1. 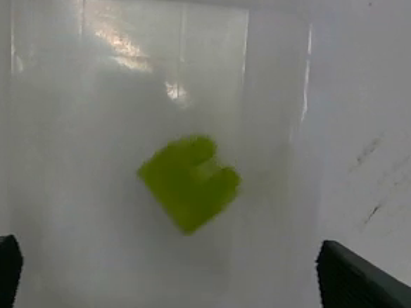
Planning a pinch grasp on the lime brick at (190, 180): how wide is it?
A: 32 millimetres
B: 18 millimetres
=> A
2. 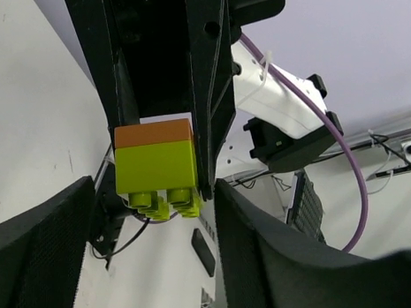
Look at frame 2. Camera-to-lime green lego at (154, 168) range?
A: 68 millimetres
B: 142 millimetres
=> B
